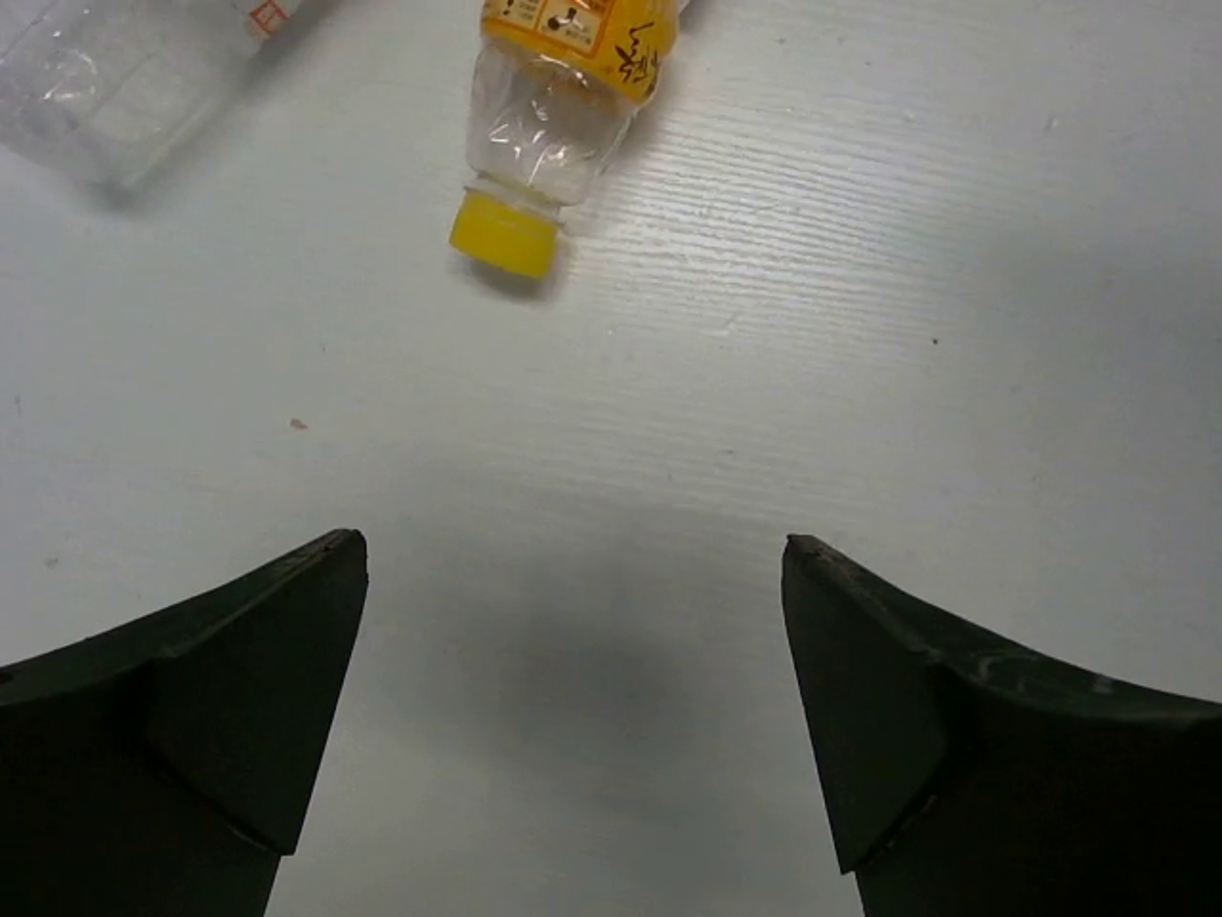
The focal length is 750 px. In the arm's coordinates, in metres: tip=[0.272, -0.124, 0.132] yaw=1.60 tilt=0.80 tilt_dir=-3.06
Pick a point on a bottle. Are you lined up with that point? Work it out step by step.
Bottle: pixel (566, 67)
Where the gripper would land if lowered vertically: (602, 485)
Gap right in the image ≈ -0.007 m
Gap up in the image ≈ 0.120 m
Image right, in the arm's axes = (cos(yaw), sin(yaw)) = (cos(1.60), sin(1.60)) = (-0.029, 1.000)
Image up, in the arm's axes = (-sin(yaw), cos(yaw)) = (-1.000, -0.029)
Move = gap right × image right + gap up × image up = -0.007 × (-0.029, 1.000) + 0.120 × (-1.000, -0.029) = (-0.120, -0.010) m
Goal = tip + move = (0.272, -0.124) + (-0.120, -0.010) = (0.152, -0.134) m
Distance to move = √((-0.120)² + (-0.010)²) = 0.120 m
Lined up (within 0.02 m)? 0.120 ≥ 0.02, so no
